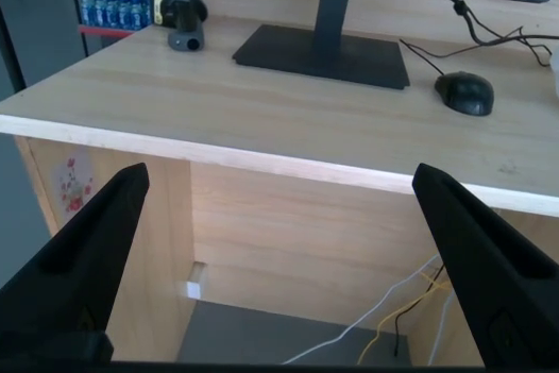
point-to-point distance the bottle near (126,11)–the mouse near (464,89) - 46 in
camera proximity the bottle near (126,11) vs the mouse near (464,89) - The mouse
